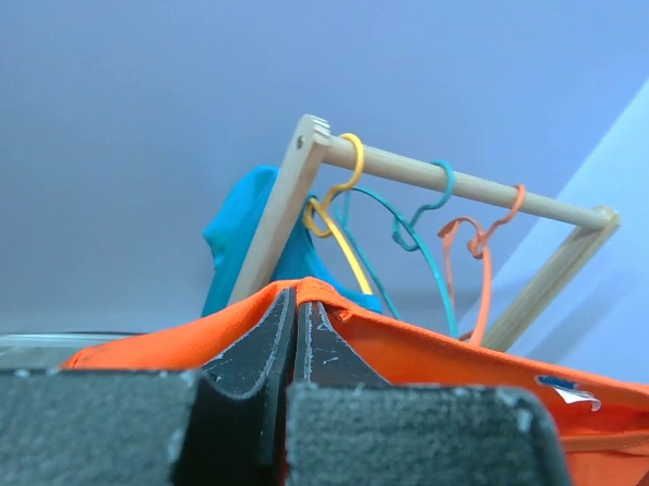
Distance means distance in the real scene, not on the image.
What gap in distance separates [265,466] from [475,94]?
0.751 m

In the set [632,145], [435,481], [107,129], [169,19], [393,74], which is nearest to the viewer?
[435,481]

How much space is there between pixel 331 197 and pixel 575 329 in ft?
2.199

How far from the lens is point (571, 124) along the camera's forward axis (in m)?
0.815

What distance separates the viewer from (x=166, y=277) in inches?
30.19

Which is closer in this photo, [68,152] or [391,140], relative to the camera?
[68,152]

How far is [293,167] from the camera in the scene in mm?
411

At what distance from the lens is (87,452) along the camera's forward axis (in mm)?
30

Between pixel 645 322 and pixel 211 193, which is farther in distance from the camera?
pixel 645 322

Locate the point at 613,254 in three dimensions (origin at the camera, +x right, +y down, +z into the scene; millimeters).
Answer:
(548, 22, 808)

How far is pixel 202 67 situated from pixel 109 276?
0.394m

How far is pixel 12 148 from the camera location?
554 mm

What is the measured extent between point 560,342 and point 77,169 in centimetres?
92.9

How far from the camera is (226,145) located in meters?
0.645

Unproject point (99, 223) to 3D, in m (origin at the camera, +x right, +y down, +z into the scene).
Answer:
(-0.353, -0.030, 0.662)

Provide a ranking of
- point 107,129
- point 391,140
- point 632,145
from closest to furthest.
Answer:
1. point 107,129
2. point 391,140
3. point 632,145

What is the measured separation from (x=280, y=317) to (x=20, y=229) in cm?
68.0

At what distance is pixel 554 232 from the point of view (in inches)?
36.25

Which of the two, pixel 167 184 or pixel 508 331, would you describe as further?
pixel 508 331

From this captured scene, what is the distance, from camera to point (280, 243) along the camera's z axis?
0.444 m

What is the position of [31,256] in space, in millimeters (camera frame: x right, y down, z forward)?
(-462, 21, 660)

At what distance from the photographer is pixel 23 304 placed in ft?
2.325

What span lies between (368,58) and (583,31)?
37.0 centimetres
